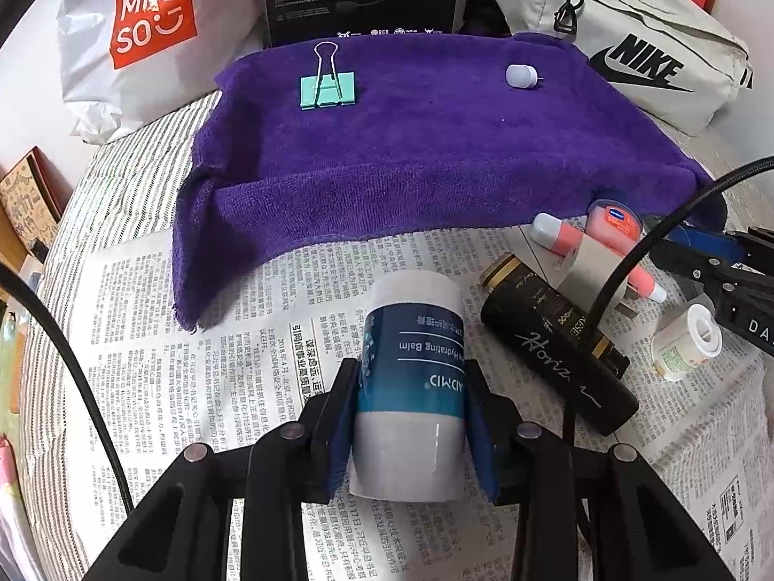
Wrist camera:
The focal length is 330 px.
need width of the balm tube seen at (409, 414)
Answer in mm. approx. 31 millimetres
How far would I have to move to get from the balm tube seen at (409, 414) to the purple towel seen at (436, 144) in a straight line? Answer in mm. approx. 165 millimetres
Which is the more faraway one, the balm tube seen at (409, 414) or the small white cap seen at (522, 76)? the small white cap
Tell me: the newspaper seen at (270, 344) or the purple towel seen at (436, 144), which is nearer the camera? the newspaper
